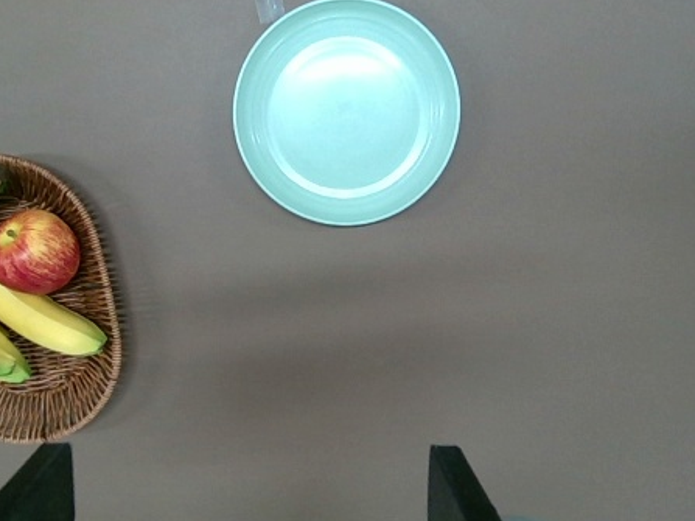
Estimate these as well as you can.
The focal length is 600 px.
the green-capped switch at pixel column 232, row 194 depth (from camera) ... green-capped switch not visible
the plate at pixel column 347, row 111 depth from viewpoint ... 54.6 cm
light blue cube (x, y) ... no light blue cube visible
